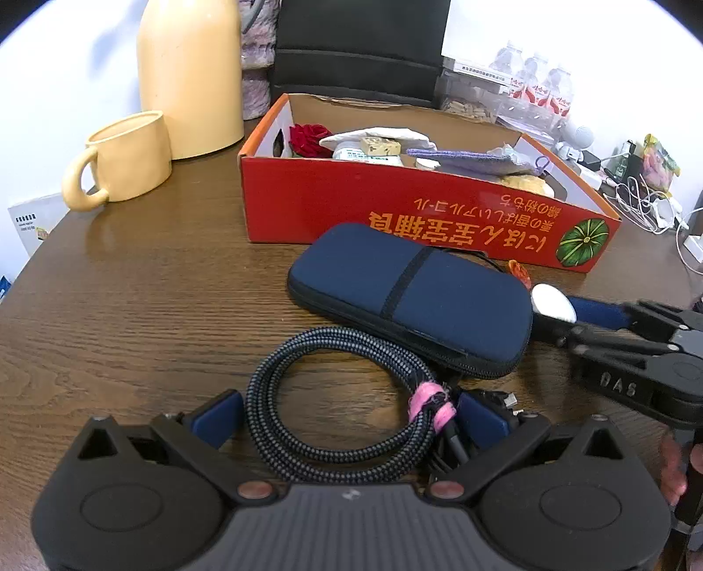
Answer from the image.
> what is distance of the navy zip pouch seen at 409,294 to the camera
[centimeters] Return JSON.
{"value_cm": 17.0}
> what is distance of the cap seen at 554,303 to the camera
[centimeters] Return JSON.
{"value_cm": 19.4}
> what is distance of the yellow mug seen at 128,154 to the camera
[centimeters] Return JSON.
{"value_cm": 24.3}
